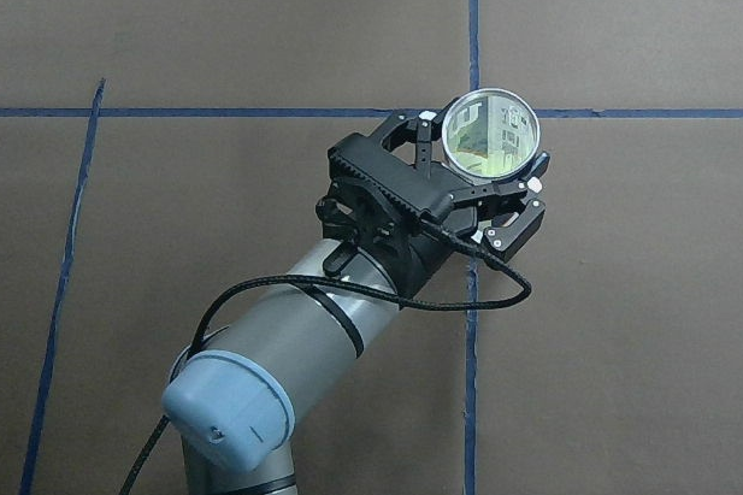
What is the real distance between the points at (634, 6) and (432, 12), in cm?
22.5
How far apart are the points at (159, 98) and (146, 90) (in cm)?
1.7
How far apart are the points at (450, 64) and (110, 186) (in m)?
0.376
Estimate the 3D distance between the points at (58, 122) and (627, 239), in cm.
61.0
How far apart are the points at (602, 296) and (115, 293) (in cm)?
47.7
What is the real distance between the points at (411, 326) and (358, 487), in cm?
15.4
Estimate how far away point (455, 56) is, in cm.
92.5
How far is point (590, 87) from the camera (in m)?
0.906
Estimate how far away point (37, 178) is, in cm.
86.3
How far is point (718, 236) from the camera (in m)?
0.852
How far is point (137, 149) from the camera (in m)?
0.879
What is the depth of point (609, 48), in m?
0.928
